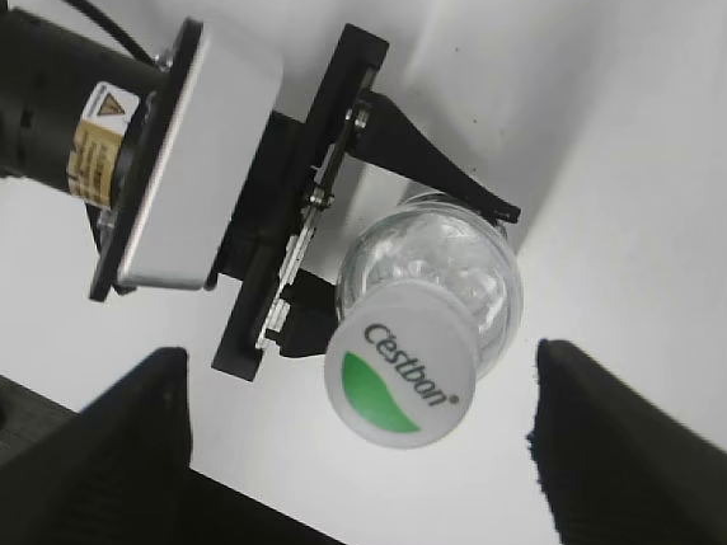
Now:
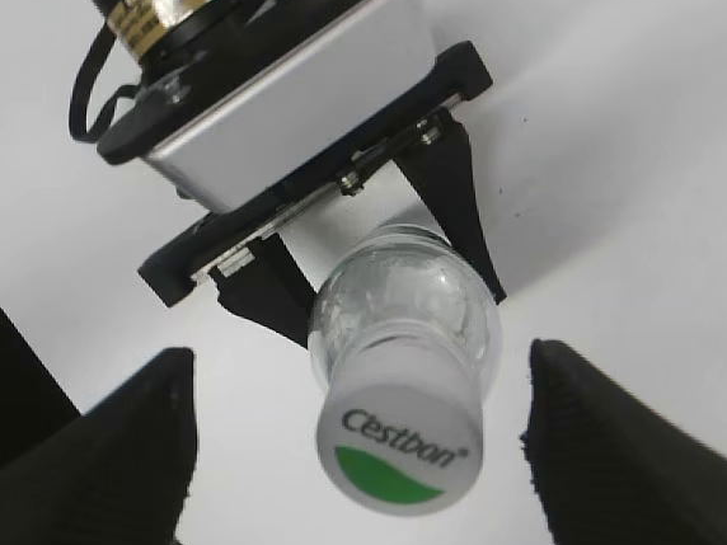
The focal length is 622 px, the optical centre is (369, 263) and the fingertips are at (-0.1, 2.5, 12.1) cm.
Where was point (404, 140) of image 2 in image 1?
[345, 136]
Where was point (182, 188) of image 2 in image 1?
[161, 287]
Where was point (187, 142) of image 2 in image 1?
[134, 252]
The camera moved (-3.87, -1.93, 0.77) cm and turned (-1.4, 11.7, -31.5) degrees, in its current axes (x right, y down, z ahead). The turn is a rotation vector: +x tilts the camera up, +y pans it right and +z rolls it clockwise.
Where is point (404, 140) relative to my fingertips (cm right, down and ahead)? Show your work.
Match in image 1: (345, 136)
Lens distortion: small
Corrected for the turn = (345, 136) rotated by (1.4, -11.7, 31.5) degrees = (298, 90)
Disparity in x = 298 - 404 = -106 px
Pixels from centre = 298 - 369 = -71 px
Depth = (focal length * move right - pixels from centre * move ahead) / disparity = (622 * (-3.87) - (-71) * 0.77) / (-106) = (-2407.14 - (-54.67)) / (-106) = -2352.47 / (-106) = 22.2 cm
Right of the camera = (x - centre x) * depth / focal length = (404 - 369) * 22.2 / 622 = 1.2 cm
Down from the camera = (y - centre y) * depth / focal length = (140 - 263) * 22.2 / 622 = -4.4 cm
From the fingertips = (right, down, depth) - fingertips = (1.2, -4.4, 22.2) - (-0.1, 2.5, 12.1) = (1.3, -6.9, 10.1) cm
Would the fingertips close on that exact spot? no
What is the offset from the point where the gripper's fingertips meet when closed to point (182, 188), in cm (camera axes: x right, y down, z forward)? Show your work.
Match in image 1: (161, 287)
Lens distortion: small
Corrected for the turn = (161, 287) rotated by (1.4, -11.7, 31.5) degrees = (38, 115)
Disparity in x = 38 - 182 = -144 px
Pixels from centre = 38 - 369 = -331 px
Depth = (focal length * move right - pixels from centre * move ahead) / disparity = (622 * (-3.87) - (-331) * 0.77) / (-144) = (-2407.14 - (-254.87)) / (-144) = -2152.27 / (-144) = 14.9 cm
Right of the camera = (x - centre x) * depth / focal length = (182 - 369) * 14.9 / 622 = -4.5 cm
Down from the camera = (y - centre y) * depth / focal length = (188 - 263) * 14.9 / 622 = -1.8 cm
From the fingertips = (right, down, depth) - fingertips = (-4.5, -1.8, 14.9) - (-0.1, 2.5, 12.1) = (-4.4, -4.3, 2.8) cm
Would the fingertips close on that exact spot? no
